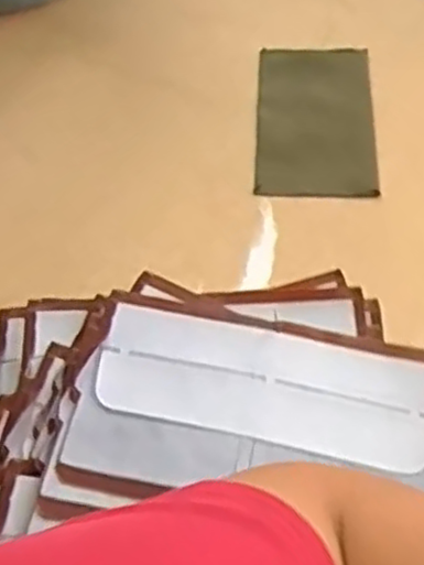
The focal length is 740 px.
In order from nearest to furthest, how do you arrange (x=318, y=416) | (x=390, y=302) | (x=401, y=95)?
(x=318, y=416) < (x=390, y=302) < (x=401, y=95)

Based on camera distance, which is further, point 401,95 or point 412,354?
point 401,95

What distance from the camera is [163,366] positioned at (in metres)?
0.497

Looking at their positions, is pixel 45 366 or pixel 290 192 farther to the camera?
pixel 290 192

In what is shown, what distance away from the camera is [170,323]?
51.1 cm

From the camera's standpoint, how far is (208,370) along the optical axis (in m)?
0.494

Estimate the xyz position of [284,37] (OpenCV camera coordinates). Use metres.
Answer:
(0.073, -0.247, 0.723)

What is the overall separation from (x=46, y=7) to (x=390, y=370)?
0.529m

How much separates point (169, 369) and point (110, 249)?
0.567 ft

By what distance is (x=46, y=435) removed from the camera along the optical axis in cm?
48.1

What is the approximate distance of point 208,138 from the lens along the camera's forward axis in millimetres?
667

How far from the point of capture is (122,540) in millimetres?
253

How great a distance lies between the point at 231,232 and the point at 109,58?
221 mm

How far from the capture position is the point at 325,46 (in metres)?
0.722

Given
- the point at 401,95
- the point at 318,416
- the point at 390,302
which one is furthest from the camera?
the point at 401,95

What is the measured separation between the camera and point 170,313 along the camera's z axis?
0.513m

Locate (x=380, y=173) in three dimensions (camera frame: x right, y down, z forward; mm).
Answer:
(147, -95, 637)

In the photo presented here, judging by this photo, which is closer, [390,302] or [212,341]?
[212,341]

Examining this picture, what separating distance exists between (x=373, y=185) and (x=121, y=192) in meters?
0.220

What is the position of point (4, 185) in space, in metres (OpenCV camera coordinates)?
(-0.185, -0.088, 0.670)

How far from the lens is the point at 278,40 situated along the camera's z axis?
72.2cm

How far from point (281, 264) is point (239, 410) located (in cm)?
15.5

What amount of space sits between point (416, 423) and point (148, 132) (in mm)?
348
